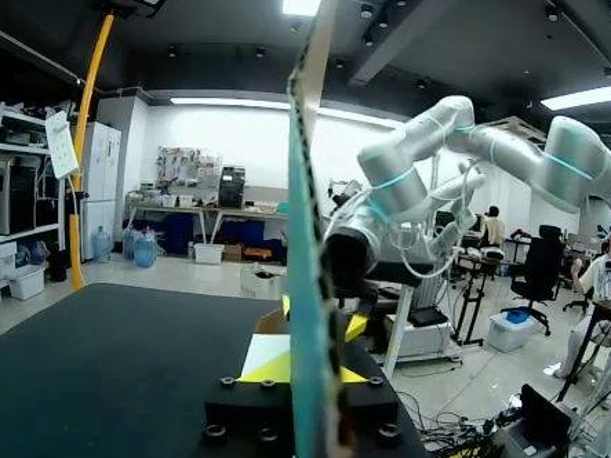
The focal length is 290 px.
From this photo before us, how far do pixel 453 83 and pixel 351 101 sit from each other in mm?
1845

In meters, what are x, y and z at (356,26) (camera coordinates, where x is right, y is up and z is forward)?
(0.667, 2.670, 3.117)

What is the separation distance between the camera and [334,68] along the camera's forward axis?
435.8cm

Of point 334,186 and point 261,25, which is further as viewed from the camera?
point 334,186

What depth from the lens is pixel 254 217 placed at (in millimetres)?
4542

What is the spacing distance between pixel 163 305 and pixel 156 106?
526.0cm

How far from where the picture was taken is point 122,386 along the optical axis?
0.285 metres

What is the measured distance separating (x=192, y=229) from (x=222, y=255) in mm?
693

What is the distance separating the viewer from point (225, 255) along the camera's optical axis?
4187 mm

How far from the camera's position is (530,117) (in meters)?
3.574

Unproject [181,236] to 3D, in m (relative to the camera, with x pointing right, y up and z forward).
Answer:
(-1.909, -0.098, 4.201)

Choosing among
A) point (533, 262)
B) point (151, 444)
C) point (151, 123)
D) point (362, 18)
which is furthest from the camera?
point (151, 123)

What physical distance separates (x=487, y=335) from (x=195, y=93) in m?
5.189

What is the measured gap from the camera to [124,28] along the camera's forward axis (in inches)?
112.39

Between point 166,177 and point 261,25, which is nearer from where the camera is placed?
point 261,25

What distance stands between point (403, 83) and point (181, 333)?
5247 millimetres

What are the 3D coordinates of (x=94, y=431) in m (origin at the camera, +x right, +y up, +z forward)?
(-0.231, -0.215, 0.194)

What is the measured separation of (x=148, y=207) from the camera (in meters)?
4.096

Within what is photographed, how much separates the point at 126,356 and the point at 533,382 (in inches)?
91.62

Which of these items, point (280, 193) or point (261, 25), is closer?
point (261, 25)

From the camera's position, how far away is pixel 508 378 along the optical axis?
1.472 m

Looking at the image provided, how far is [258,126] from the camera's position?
474.0cm

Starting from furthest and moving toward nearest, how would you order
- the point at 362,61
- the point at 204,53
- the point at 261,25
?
the point at 204,53 > the point at 362,61 > the point at 261,25
